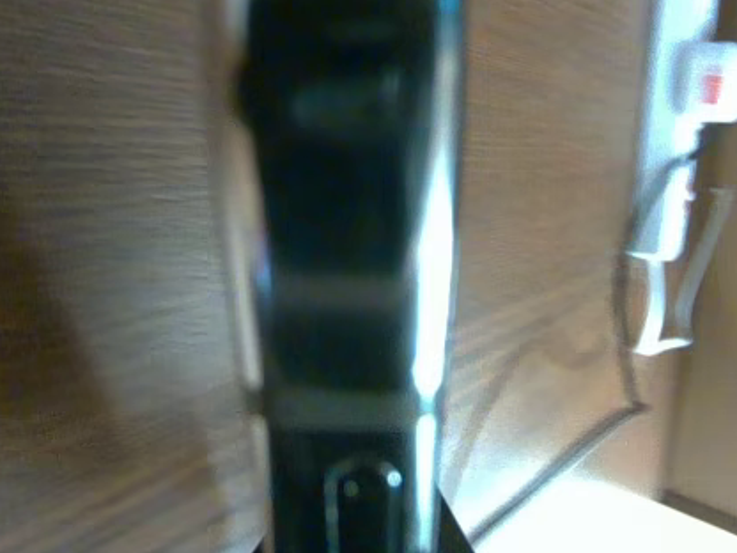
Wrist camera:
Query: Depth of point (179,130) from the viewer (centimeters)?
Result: 12.6 cm
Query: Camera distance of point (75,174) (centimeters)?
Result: 11.0 cm
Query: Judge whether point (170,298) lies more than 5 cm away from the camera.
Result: yes
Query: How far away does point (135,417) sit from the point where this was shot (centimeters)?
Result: 12.7 cm
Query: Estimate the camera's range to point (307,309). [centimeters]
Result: 6.2 cm
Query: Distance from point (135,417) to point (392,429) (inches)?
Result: 3.2 in
